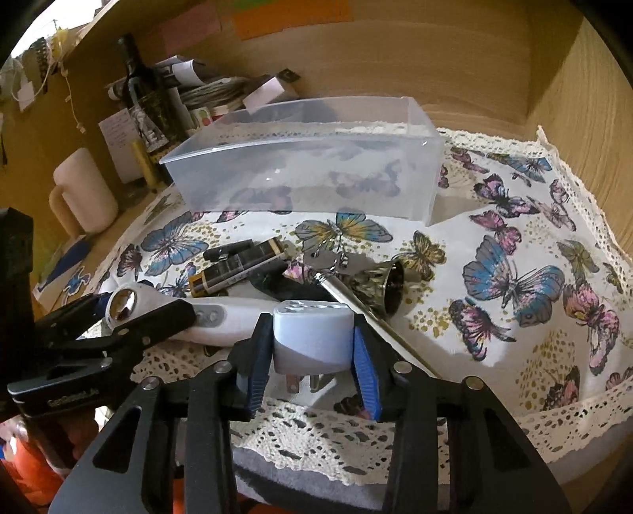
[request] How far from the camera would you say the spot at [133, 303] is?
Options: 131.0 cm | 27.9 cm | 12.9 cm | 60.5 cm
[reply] 12.9 cm
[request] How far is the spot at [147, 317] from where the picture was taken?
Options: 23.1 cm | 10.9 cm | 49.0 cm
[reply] 10.9 cm
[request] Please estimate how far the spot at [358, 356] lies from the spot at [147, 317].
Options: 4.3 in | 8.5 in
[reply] 4.3 in
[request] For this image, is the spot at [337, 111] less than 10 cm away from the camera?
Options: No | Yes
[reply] No
